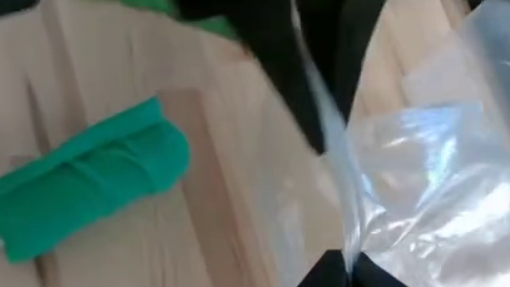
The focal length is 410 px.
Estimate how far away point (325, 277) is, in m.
0.09
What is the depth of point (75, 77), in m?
0.25
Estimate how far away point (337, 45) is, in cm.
12.7
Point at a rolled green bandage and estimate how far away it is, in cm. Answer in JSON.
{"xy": [75, 177], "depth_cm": 19.9}
